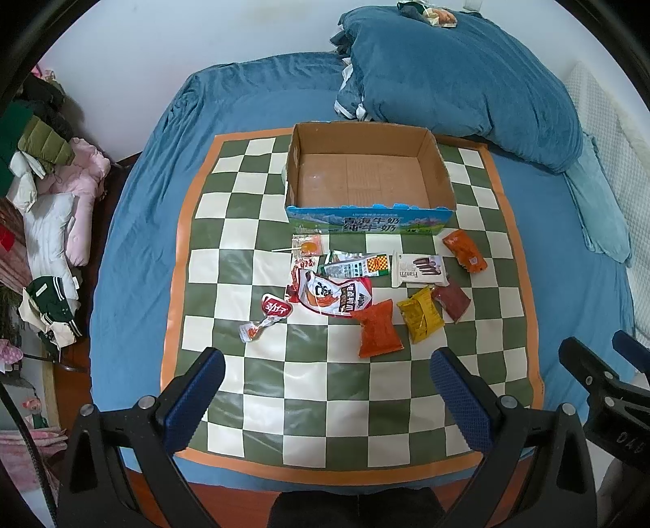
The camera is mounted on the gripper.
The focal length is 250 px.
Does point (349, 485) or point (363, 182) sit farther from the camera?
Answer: Point (363, 182) is more distant.
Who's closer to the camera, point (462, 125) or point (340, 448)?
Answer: Point (340, 448) is in front.
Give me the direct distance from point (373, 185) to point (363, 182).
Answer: I'd say 2.4cm.
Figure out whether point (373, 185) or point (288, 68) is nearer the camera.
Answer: That would be point (373, 185).
